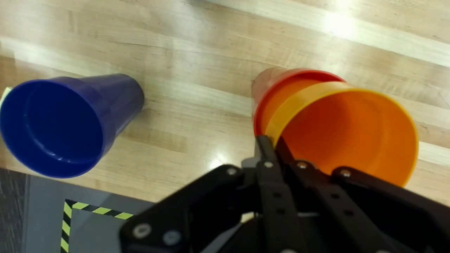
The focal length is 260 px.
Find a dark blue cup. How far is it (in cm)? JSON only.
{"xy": [53, 127], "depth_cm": 26.3}
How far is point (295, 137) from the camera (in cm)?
22.3
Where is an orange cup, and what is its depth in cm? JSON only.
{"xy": [351, 130], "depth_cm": 20.6}
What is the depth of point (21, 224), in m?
1.603
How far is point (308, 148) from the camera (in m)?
0.221
